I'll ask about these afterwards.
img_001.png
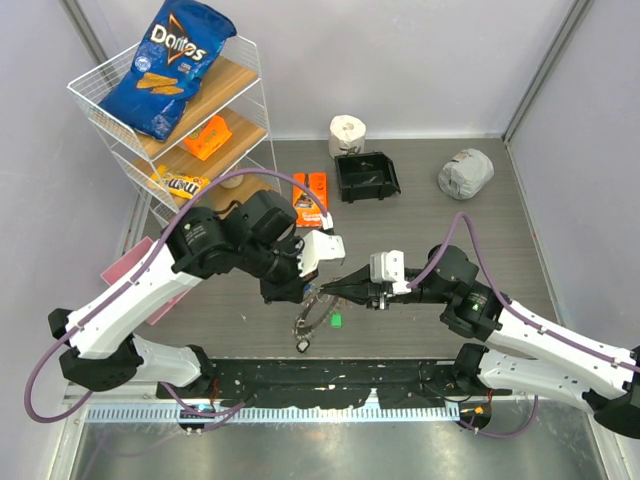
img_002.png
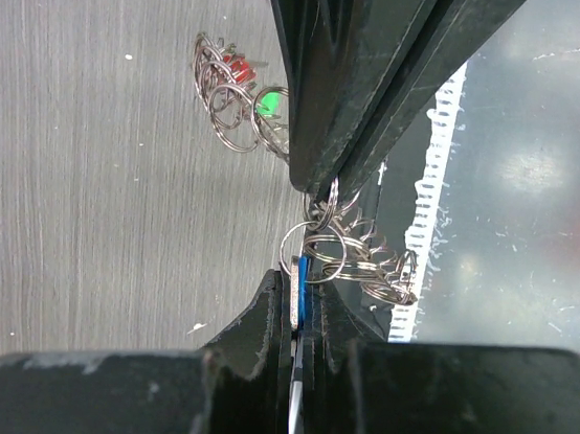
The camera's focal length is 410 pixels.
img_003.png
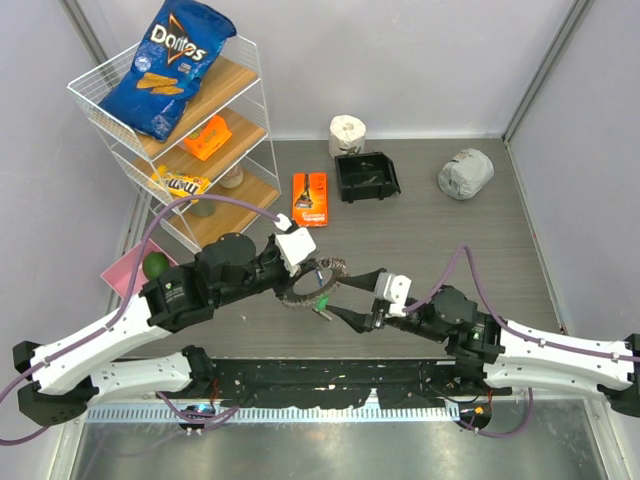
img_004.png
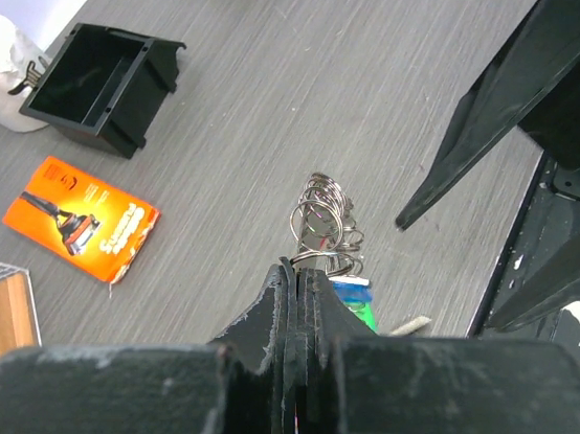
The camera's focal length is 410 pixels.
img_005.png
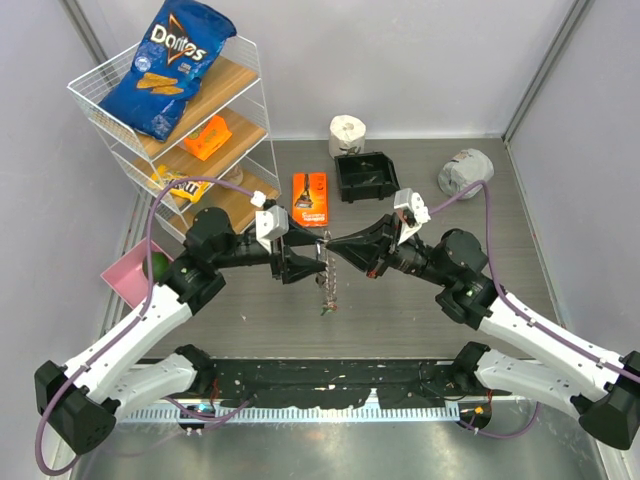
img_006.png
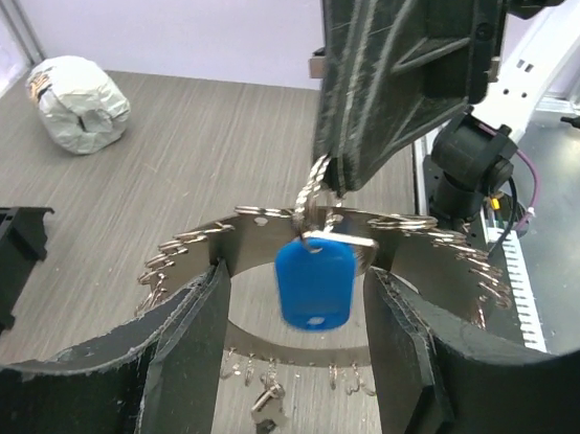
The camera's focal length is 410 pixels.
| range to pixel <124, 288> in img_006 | 48.9 centimeters |
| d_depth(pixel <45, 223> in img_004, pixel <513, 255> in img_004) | 9.5 centimeters |
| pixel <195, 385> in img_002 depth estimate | 3.2 centimeters |
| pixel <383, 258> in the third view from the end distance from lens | 43.5 centimeters |
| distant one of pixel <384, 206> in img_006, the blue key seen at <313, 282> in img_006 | Pixel <384, 206> in img_006 |
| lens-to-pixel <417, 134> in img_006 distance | 13.6 centimeters |
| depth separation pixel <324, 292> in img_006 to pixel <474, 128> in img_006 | 32.0 centimeters |
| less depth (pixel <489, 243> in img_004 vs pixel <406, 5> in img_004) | Pixel <489, 243> in img_004 |
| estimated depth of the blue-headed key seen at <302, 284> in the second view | 11.8 centimeters |
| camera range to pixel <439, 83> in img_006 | 15.2 centimeters |
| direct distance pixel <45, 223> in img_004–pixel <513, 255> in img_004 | 53.5 centimeters |
